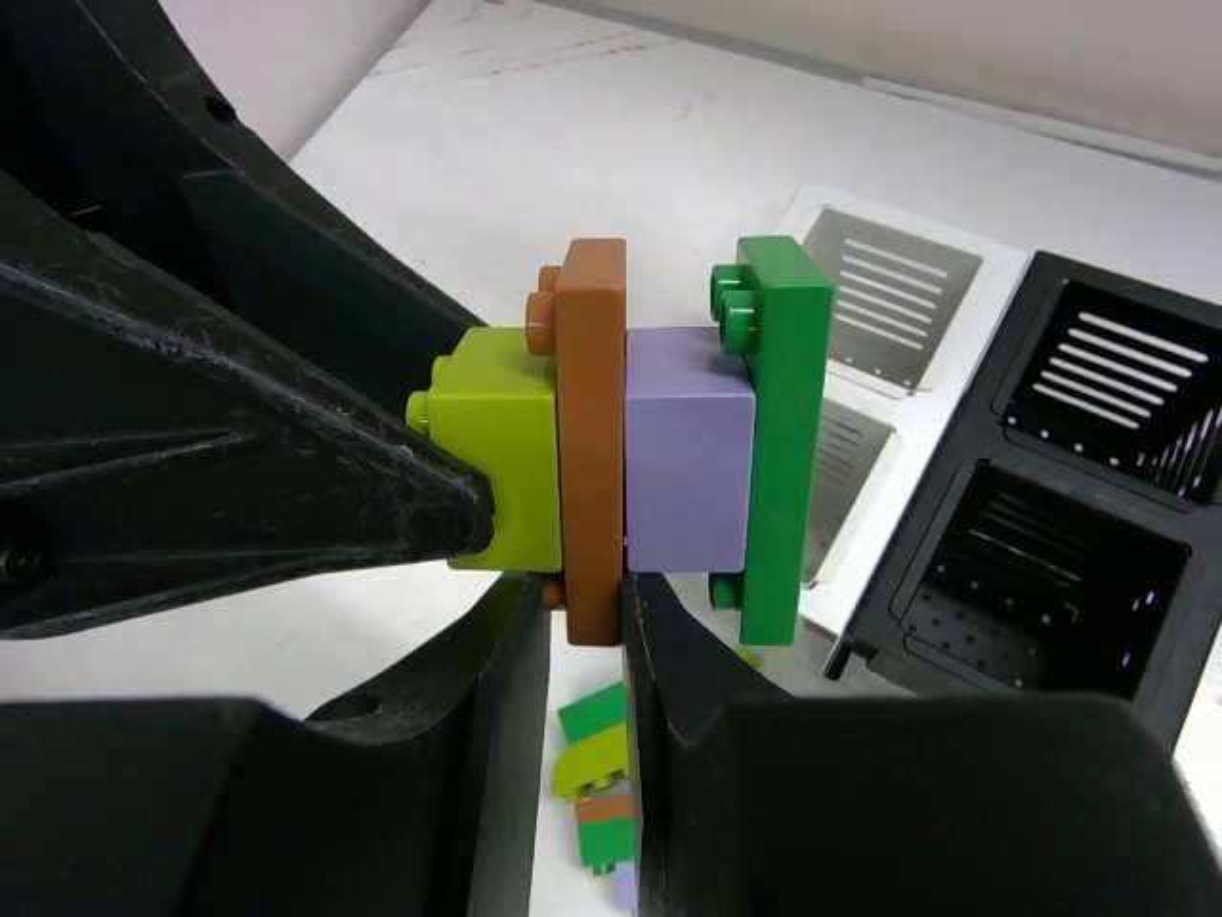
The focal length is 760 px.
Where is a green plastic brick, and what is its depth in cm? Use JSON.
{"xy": [774, 300], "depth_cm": 10.5}
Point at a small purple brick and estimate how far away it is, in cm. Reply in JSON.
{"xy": [690, 396], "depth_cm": 11.1}
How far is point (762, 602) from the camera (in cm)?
12.7
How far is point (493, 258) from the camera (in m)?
0.546
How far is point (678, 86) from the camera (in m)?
0.578
